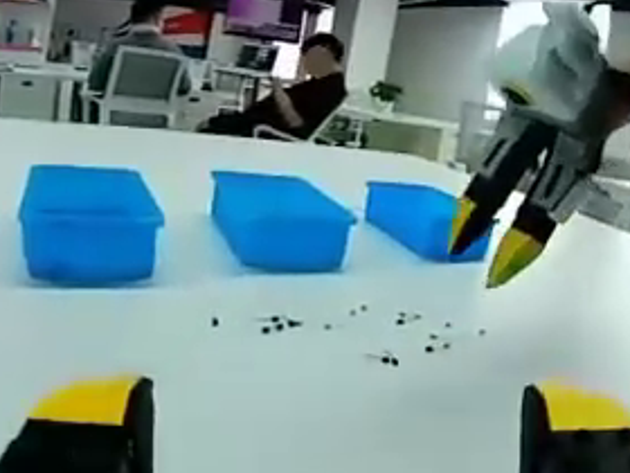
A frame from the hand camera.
[request] depth check: the surface at <403, 262> beyond the surface at <601, 79>?
[reply] yes
[request] If you measured straight from the surface at <403, 262> to the surface at <586, 43> with a ruler, what would you get in mm? Digits only.
[reply] 328
[request] If I'm looking through this camera, how far away is the surface at <363, 48> in mm? Digits only.
[reply] 4768
[request] The surface at <93, 251> or the surface at <28, 52>: which one is farther away from the camera?
[reply] surface at <28, 52>
[request] Identify whichever of the surface at <77, 21> and the surface at <586, 43> lies farther from the camera.
[reply] surface at <77, 21>
